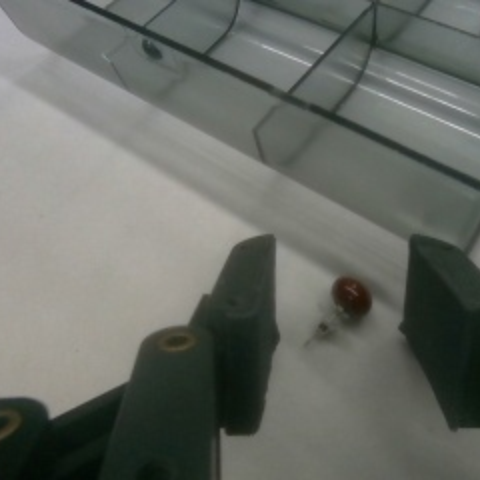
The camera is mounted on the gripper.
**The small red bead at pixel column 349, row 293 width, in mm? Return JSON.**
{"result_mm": 11}

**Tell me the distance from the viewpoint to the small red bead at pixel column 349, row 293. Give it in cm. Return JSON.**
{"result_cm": 11.3}

